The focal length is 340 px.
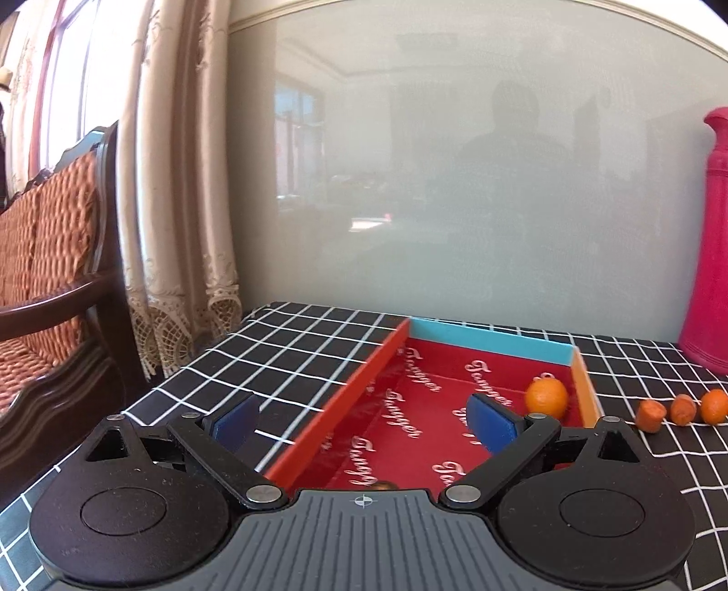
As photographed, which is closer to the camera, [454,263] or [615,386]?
[615,386]

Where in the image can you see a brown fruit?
(384, 485)

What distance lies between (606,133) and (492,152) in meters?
0.184

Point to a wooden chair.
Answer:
[50,296]

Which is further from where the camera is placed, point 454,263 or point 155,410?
point 454,263

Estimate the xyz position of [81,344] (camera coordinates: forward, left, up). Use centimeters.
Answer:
(51.2, 57.3, -6.1)

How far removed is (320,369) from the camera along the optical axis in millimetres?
350

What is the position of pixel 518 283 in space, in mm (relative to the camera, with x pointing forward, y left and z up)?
(466, -228, 45)

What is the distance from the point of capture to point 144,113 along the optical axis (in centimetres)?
38.0

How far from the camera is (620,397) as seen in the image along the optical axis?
27.5 centimetres

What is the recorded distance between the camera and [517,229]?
0.441 m

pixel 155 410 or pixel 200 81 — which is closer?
pixel 155 410

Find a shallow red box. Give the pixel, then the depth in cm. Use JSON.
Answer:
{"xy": [409, 409], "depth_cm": 28.1}

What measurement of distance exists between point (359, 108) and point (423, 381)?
1.329ft

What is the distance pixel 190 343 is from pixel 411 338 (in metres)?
0.406

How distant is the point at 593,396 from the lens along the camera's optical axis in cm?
19.4

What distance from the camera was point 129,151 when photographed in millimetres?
408

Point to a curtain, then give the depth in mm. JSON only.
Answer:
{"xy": [177, 182], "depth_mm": 466}

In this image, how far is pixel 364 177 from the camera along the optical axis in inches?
19.20

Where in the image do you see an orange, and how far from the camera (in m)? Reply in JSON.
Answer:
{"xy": [546, 397], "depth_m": 0.240}

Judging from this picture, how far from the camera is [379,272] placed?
1.745 feet

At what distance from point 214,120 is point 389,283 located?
395 mm
